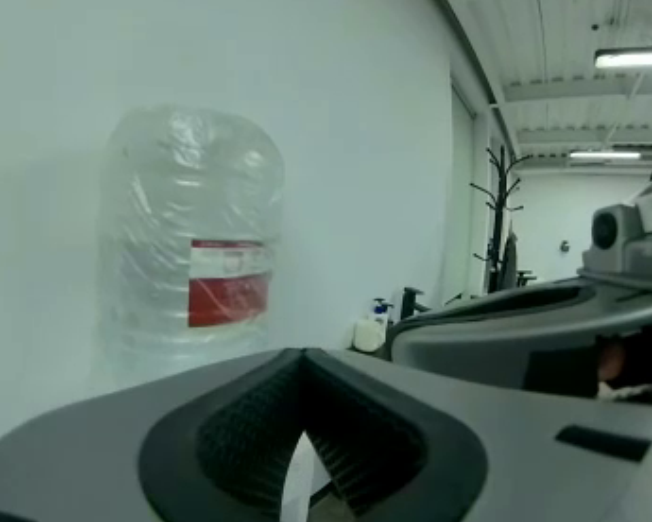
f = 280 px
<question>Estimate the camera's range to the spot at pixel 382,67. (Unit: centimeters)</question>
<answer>Close to 97.4 cm.</answer>
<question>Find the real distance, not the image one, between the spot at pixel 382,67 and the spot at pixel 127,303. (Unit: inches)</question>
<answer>I'd say 46.0 in.</answer>
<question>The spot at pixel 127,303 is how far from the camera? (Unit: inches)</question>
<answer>About 10.7 in.</answer>
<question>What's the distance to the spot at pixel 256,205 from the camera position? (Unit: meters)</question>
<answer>Roughly 0.339 m from the viewpoint.</answer>
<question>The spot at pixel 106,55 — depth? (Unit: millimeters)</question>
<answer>That's 321 mm.</answer>
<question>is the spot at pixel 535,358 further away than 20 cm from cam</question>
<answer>No</answer>
